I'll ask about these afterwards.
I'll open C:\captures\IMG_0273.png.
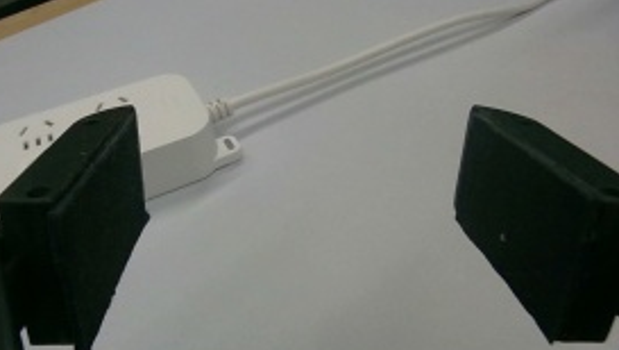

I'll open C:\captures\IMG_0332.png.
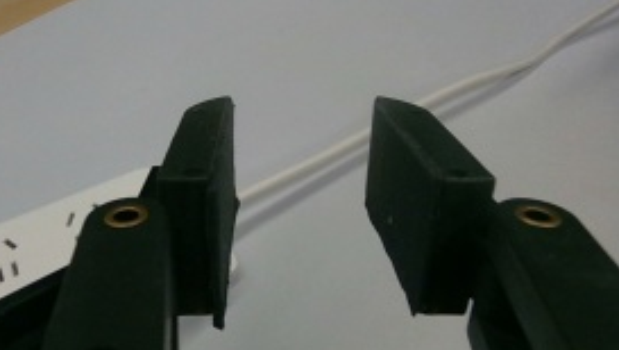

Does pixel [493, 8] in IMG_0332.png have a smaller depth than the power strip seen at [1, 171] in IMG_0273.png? Nope.
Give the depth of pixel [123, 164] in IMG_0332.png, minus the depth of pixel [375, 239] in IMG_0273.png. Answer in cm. 5.9
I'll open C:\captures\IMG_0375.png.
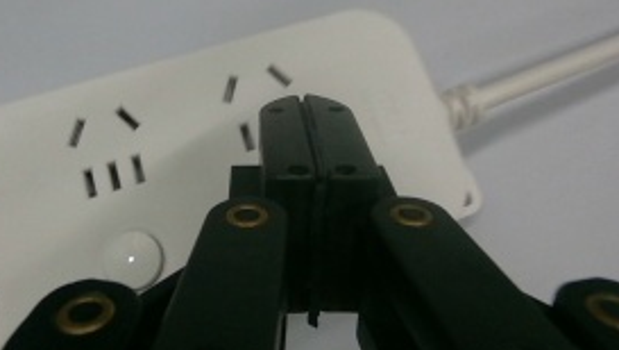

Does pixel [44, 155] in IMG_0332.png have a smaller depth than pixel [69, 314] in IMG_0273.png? Nope.
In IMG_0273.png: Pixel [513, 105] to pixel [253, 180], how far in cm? 16.4
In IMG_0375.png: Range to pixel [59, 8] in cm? 17.0
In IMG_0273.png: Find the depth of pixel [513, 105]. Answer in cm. 30.6
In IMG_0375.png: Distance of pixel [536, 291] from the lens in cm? 15.9
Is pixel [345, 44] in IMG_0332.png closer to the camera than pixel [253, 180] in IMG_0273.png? Nope.
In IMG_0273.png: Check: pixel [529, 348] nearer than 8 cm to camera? Nope.
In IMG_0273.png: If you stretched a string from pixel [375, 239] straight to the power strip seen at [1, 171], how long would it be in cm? 18.7
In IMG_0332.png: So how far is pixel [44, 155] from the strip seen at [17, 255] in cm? 10.1
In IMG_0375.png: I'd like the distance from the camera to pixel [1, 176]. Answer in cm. 12.0
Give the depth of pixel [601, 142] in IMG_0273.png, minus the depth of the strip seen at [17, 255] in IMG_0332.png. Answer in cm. 6.4
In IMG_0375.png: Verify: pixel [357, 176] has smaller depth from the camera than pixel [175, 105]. Yep.
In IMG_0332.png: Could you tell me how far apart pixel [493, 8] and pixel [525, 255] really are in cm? 39.3
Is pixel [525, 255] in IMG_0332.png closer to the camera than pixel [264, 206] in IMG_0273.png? Yep.
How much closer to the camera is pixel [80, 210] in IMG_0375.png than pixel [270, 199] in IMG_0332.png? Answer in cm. 16.2
